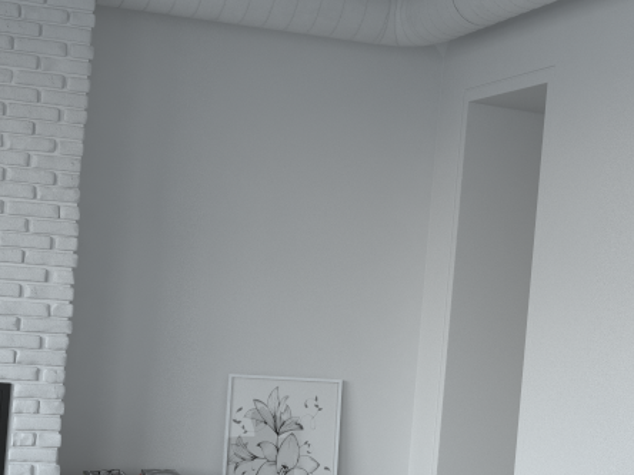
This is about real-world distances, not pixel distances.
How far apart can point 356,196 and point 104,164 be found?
1378 millimetres

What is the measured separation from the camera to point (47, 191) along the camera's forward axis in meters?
5.97

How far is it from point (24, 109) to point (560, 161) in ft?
8.10

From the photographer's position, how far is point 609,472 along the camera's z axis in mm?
4987

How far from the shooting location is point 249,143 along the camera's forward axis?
684 centimetres

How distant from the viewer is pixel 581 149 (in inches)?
215

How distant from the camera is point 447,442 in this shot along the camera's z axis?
6745mm

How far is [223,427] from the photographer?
268 inches

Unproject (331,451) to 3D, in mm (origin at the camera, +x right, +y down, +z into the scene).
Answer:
(83, 1177, 6920)

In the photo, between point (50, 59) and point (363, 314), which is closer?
point (50, 59)

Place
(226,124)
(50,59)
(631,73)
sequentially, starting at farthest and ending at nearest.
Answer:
(226,124)
(50,59)
(631,73)

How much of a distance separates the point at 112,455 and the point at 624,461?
9.50ft

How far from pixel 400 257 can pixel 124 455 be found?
1.85 metres

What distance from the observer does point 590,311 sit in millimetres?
5255

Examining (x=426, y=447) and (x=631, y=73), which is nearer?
(x=631, y=73)

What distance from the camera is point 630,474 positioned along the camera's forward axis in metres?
4.83

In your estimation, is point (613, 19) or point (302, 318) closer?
point (613, 19)

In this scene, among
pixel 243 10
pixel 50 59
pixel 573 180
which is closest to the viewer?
pixel 573 180

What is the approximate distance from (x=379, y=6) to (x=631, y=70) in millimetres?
1790

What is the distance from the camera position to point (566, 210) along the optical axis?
5.55 meters

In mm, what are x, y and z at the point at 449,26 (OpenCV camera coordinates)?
(639, -1018, 6129)

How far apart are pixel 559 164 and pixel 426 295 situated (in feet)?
5.40

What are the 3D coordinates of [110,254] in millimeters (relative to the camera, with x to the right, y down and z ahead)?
(-1072, 91, 6643)
